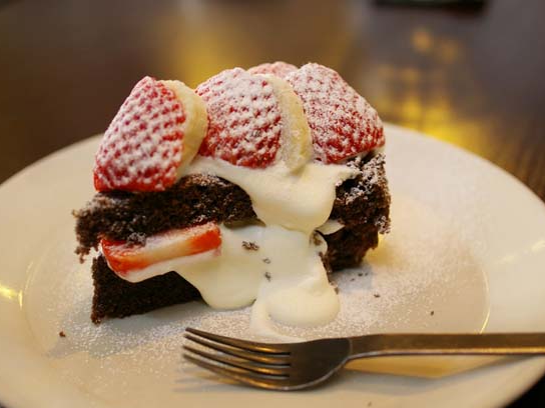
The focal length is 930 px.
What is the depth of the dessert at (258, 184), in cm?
35.9
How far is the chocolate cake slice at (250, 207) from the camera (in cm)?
35.9
